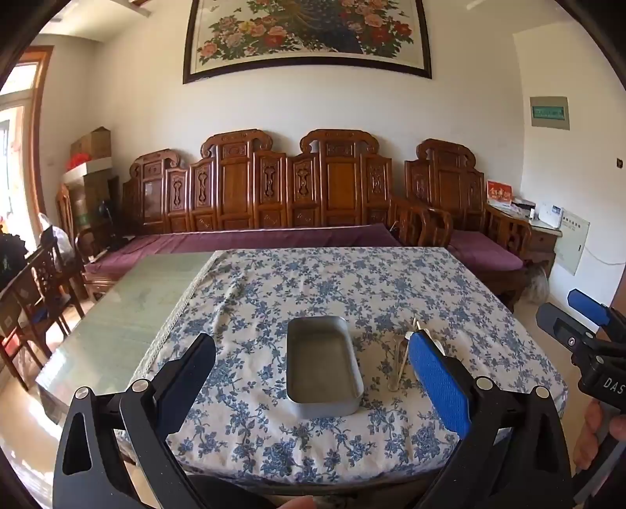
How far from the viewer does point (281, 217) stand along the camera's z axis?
1.549 meters

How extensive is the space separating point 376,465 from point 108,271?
1.596m

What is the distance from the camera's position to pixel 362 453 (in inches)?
10.87

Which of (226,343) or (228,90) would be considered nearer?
(226,343)

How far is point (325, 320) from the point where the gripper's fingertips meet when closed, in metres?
0.382

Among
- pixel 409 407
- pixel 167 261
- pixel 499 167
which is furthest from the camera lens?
pixel 499 167

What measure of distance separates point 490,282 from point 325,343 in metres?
1.112

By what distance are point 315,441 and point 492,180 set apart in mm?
2117

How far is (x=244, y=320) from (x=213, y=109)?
155.0cm

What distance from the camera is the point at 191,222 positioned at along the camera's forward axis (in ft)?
5.089

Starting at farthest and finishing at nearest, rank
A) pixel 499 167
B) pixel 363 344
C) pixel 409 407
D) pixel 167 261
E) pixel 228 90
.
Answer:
pixel 499 167
pixel 228 90
pixel 167 261
pixel 363 344
pixel 409 407

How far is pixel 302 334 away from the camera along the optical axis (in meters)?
0.513

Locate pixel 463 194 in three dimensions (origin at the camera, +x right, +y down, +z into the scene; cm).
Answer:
(112.0, -53.5, 147.7)

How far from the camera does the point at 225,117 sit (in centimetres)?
136.4

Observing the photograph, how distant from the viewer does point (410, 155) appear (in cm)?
146.9

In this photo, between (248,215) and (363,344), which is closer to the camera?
(363,344)

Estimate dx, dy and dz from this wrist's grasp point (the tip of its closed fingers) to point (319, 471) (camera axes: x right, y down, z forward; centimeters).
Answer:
(1.0, 26.0, 12.2)

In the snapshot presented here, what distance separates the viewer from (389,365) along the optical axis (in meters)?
0.436

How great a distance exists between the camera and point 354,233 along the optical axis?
141.5cm

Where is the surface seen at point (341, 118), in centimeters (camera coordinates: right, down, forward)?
(19.2, -98.9, 138.5)

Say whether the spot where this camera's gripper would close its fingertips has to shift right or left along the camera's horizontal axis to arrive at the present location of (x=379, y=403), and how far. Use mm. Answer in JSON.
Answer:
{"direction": "right", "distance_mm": 117}

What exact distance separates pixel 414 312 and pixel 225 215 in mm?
1371

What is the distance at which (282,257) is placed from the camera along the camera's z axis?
889 mm

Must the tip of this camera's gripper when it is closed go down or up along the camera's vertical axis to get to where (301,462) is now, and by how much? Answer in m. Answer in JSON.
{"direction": "down", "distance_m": 0.252}

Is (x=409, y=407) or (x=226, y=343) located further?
(x=226, y=343)

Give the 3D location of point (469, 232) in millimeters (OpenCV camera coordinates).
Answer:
(1130, -242, 1455)

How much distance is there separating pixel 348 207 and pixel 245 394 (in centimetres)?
135.5
